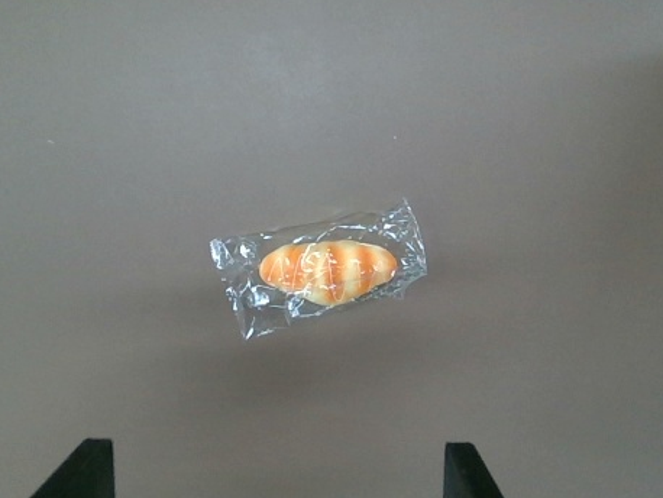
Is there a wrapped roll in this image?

yes

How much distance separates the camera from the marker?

I can't find the marker in this picture.

